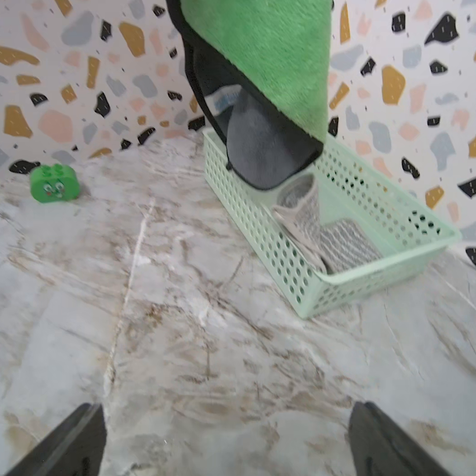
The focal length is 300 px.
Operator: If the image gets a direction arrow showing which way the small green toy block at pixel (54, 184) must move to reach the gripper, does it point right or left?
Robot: Right.
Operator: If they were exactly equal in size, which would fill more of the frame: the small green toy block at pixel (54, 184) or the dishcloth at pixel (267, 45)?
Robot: The dishcloth.
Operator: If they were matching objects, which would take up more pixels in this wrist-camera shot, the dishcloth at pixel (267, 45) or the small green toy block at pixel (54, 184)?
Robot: The dishcloth.
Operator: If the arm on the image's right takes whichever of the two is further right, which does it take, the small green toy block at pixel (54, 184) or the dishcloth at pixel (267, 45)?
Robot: The dishcloth.
